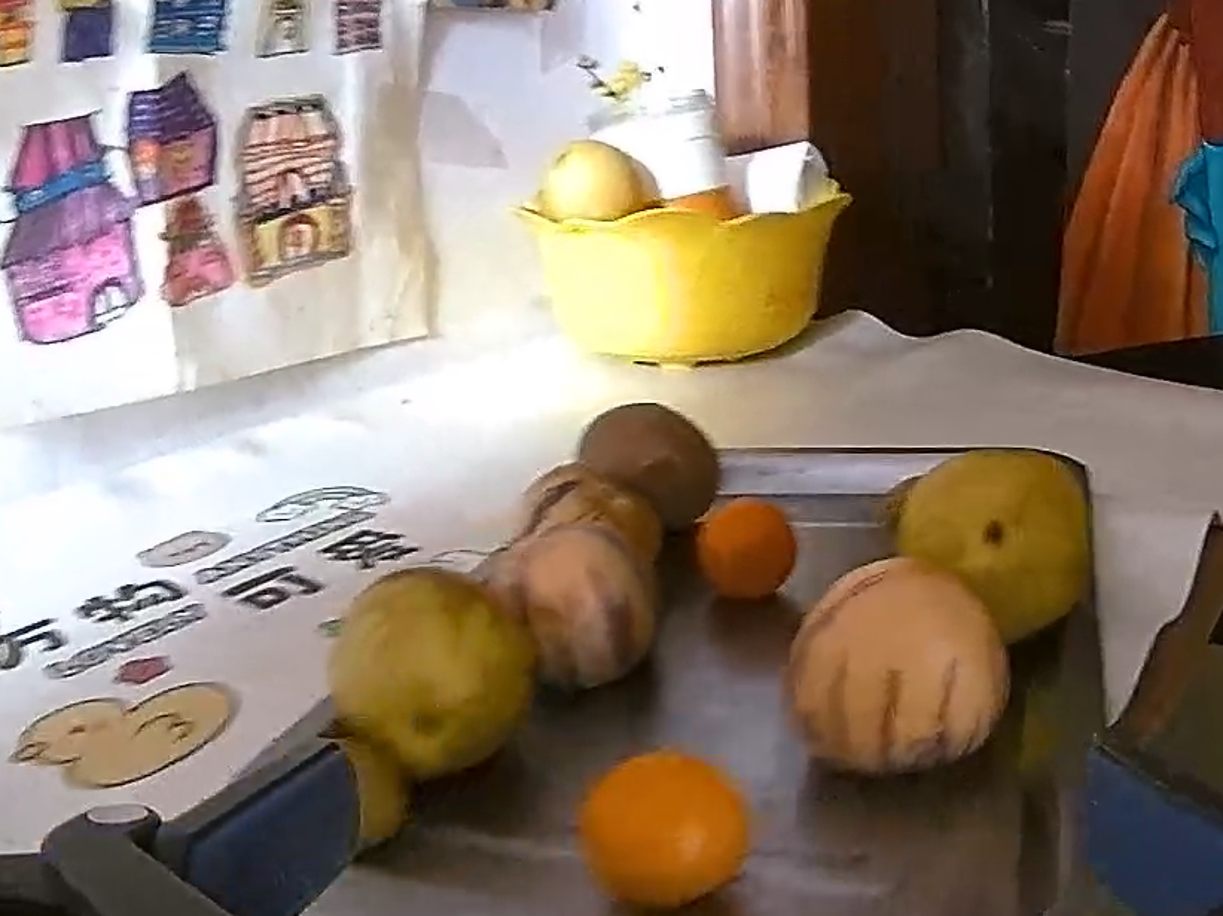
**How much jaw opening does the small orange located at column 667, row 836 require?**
My estimate is 3.4 cm.

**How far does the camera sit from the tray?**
That's 21.6 cm.

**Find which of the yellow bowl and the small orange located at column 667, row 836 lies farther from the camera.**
The more distant is the yellow bowl.

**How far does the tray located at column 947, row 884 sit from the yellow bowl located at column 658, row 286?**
I get 45.3 cm.

